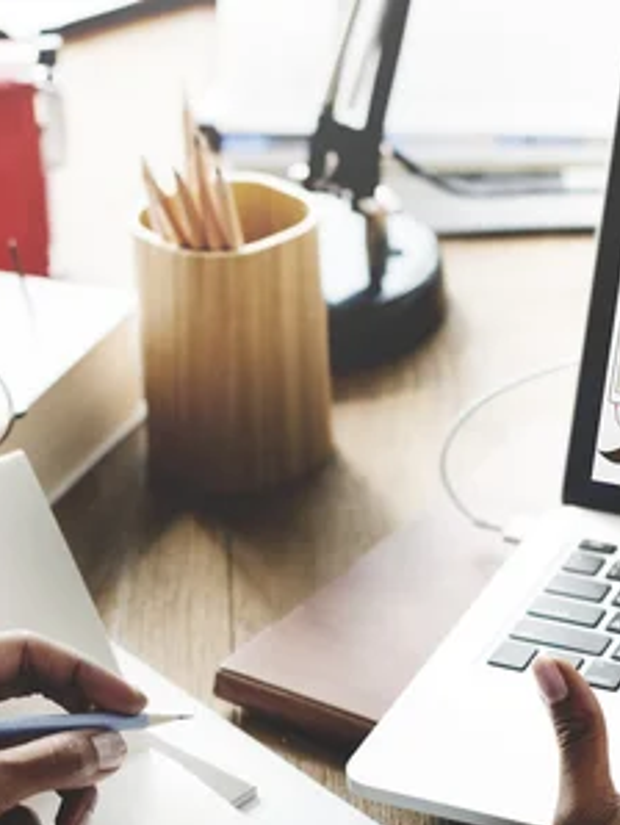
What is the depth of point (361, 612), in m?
1.00
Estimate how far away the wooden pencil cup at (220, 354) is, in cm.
113.1
